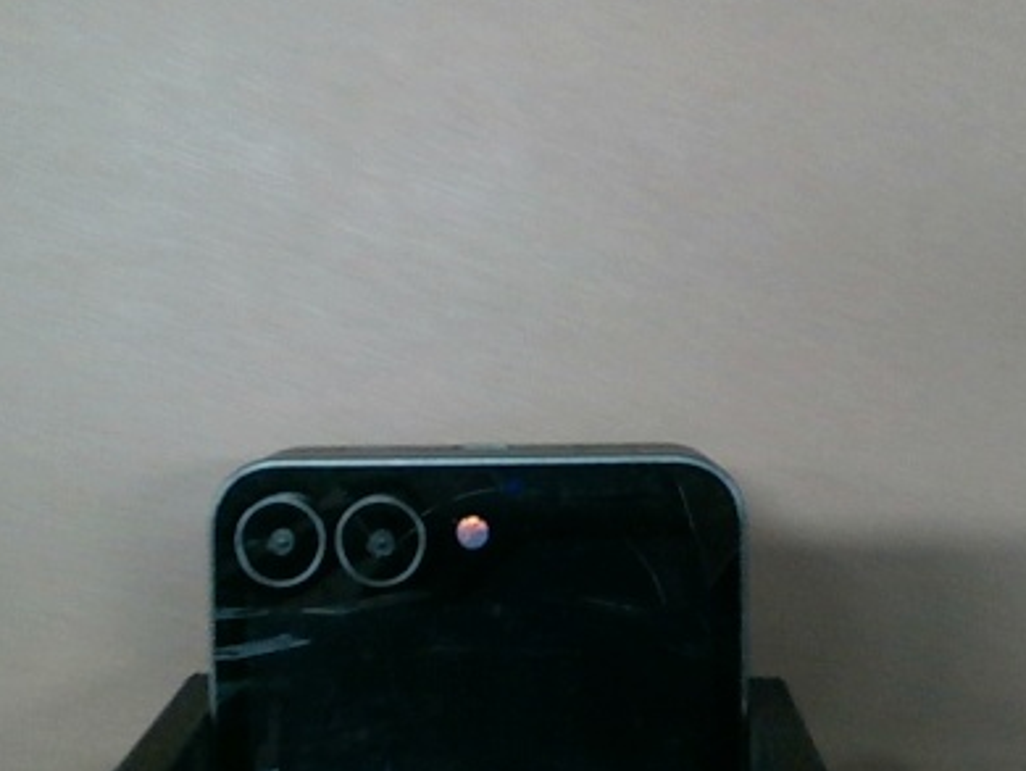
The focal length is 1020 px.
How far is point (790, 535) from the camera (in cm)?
16.7
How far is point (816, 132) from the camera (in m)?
0.17
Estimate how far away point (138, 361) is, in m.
0.17
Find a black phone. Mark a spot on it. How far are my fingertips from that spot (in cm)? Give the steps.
Where the fingertips would meet: at (486, 715), depth ≈ 16.4 cm
Black phone: at (480, 646), depth ≈ 13.4 cm
Forward = object depth − fingertip depth = 13.4 − 16.4 = -3.0 cm
Right of the fingertips ≈ 0.1 cm
Down from the fingertips ≈ -2.1 cm
Straight-line distance = √(forward² + right² + down²) = √((-3.0)² + 0.1² + (-2.1)²) = 3.7 cm
